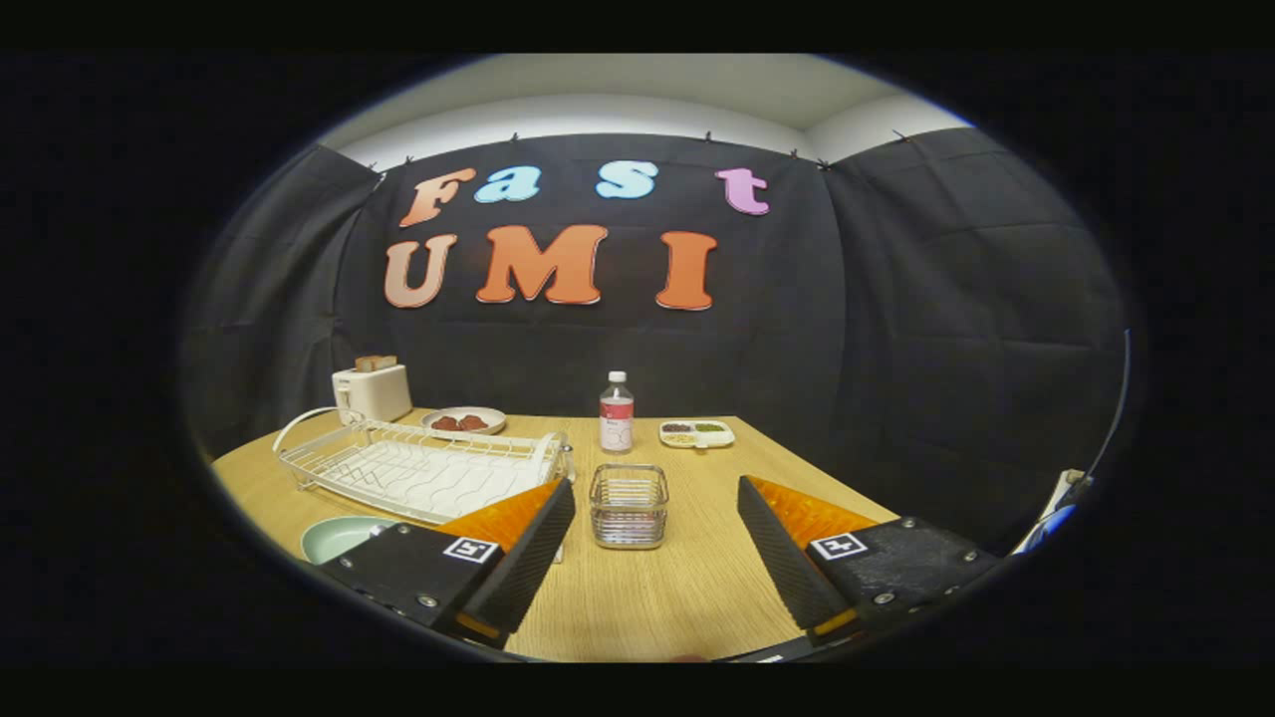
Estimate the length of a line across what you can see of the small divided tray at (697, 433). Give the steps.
Real size ≈ 16.6 cm
Opposite edges: (658, 434), (734, 434)
Apparent size = 734 − 658 = 76 px
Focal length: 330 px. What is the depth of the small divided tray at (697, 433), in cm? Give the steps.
Distance = focal length × real size ÷ apparent size = 330 × 16.6 ÷ 76 = 72.1 cm
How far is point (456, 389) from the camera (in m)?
0.822
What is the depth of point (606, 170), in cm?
78.7
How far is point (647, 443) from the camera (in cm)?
66.1
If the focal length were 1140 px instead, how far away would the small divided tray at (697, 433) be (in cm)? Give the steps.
Distance = focal length × real size ÷ apparent size = 1140 × 16.6 ÷ 76 = 249.0 cm
